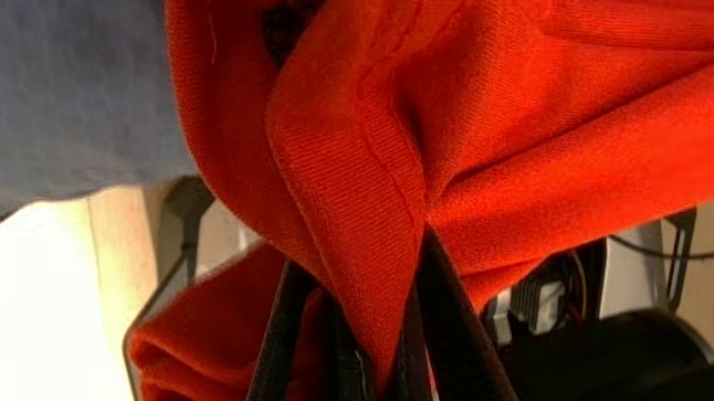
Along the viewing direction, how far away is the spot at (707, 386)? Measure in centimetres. 41.2 centimetres.
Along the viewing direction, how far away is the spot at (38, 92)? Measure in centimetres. 17.6 centimetres.
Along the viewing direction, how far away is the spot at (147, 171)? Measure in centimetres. 22.5 centimetres.
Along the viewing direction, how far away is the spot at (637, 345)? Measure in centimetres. 48.6 centimetres.
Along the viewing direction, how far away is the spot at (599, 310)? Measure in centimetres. 71.3 centimetres.
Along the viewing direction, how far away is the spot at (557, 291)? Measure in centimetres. 76.3 centimetres.
